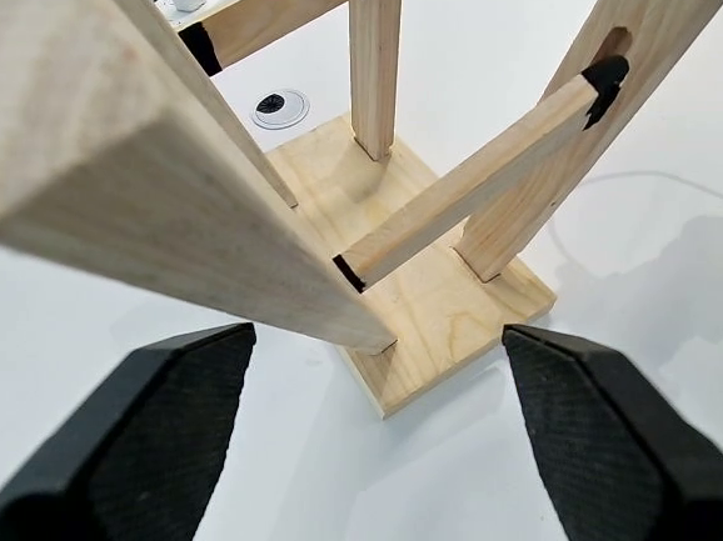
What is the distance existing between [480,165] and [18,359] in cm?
35.2

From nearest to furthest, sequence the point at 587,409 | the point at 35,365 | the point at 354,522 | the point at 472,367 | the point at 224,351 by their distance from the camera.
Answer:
the point at 587,409, the point at 224,351, the point at 354,522, the point at 472,367, the point at 35,365

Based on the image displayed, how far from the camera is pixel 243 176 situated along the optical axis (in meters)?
0.062

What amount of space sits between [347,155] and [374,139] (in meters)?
0.030

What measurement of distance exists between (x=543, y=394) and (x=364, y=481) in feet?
0.550

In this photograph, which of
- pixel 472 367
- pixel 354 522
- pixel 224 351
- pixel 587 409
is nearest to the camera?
pixel 587 409

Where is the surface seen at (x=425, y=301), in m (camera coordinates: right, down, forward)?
(0.043, 0.021, 0.246)

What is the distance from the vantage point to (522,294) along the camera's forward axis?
24.2 centimetres

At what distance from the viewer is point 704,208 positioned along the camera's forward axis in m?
0.279

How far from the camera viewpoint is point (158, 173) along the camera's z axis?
0.167 ft

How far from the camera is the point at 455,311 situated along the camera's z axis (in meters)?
0.240

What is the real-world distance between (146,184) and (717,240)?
35.2 cm

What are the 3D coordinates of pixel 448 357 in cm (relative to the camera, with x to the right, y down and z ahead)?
(5.3, 5.4, 22.4)

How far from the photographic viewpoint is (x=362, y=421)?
0.227 metres

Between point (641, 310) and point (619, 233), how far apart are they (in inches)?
2.48

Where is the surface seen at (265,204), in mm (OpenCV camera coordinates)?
(-16, -11, 68)

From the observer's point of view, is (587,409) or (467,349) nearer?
(587,409)

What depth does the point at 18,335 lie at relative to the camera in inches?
11.76

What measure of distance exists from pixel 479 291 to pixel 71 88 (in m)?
0.231

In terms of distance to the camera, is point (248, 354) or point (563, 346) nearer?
point (563, 346)

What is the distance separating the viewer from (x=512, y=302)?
24.0 centimetres

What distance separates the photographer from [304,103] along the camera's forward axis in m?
0.402
